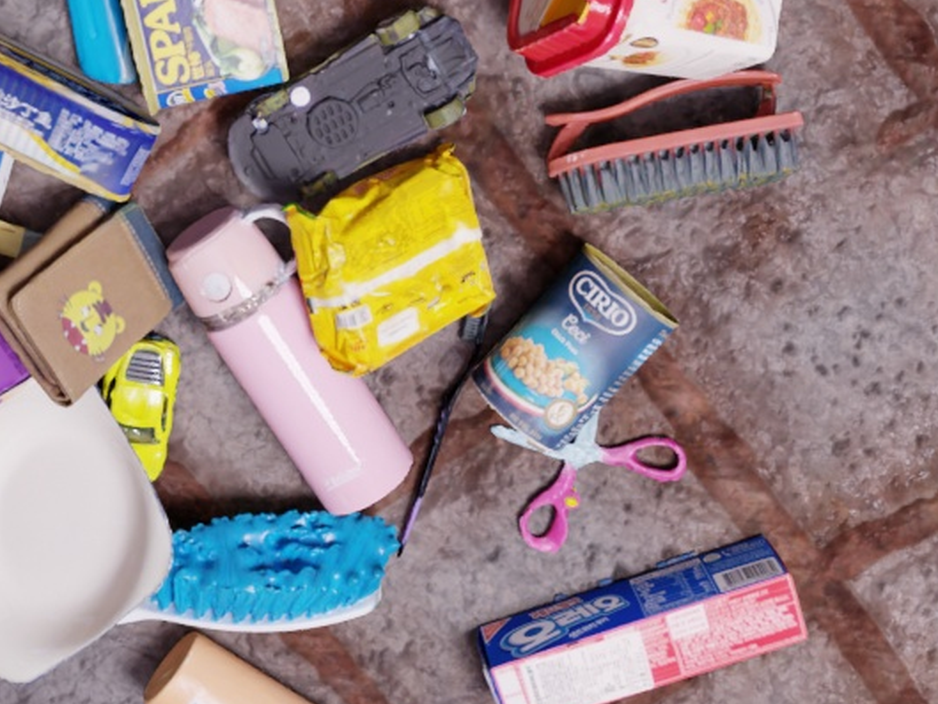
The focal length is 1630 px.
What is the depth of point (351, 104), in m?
0.94
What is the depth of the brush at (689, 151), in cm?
96.6
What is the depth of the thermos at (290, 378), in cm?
99.4
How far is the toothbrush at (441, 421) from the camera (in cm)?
104.6
